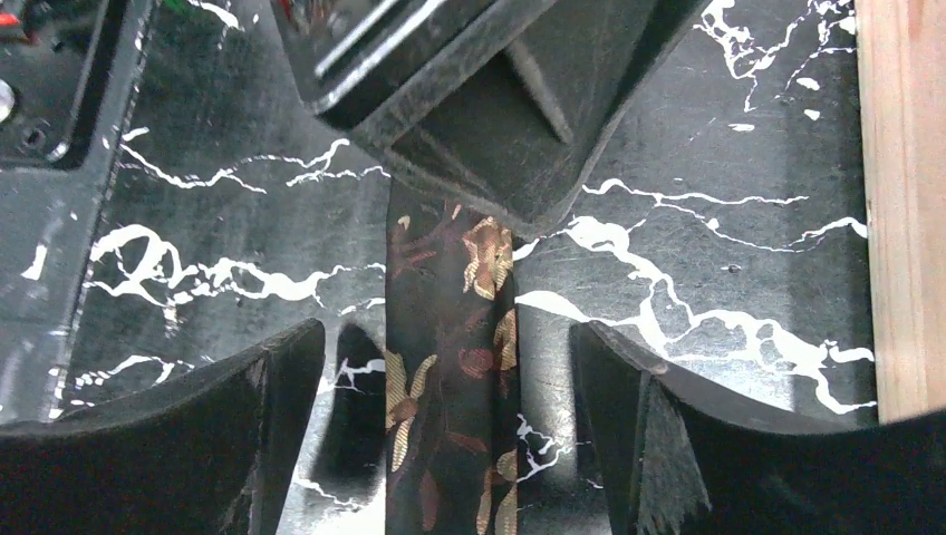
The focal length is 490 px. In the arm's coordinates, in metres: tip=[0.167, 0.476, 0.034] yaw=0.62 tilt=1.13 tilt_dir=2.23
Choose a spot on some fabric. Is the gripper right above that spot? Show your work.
Fabric: at (451, 357)
Where the gripper would land: (448, 329)
Offset right in the picture ≈ 0.001 m
Offset up in the picture ≈ -0.008 m
Picture right, in the arm's axes = (cos(yaw), sin(yaw)) = (cos(0.62), sin(0.62)) = (0.814, 0.581)
Picture up, in the arm's axes = (-sin(yaw), cos(yaw)) = (-0.581, 0.814)
Move = offset right × picture right + offset up × picture up = 0.001 × (0.814, 0.581) + (-0.008) × (-0.581, 0.814) = (0.005, -0.006) m
Goal = tip + move = (0.167, 0.476) + (0.005, -0.006) = (0.172, 0.470) m
Distance to move = √(0.005² + (-0.006)²) = 0.008 m
Lined up (within 0.02 m)? 0.008 < 0.02, so yes
